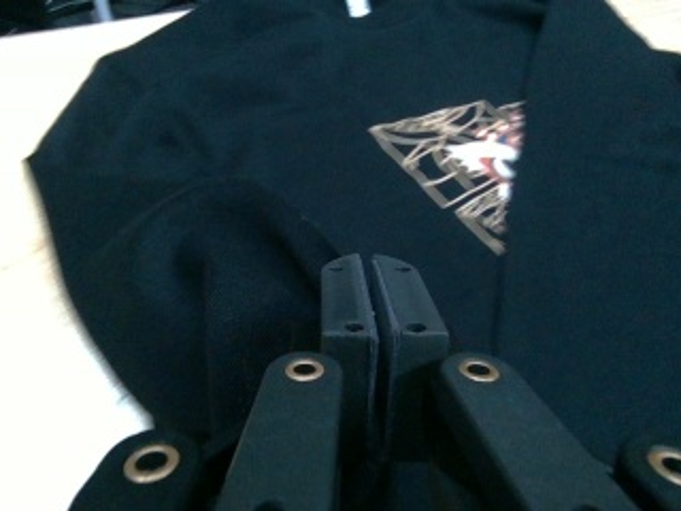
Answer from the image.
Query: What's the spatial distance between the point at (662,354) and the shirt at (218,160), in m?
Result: ~0.234 m
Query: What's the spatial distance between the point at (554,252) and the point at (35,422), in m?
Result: ~0.240 m
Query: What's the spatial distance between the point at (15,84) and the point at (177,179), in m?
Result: ~0.144 m
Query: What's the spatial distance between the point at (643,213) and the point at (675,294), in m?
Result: ~0.054 m
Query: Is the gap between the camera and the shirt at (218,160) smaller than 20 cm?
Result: no
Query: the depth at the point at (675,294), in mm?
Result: I'd estimate 230 mm.
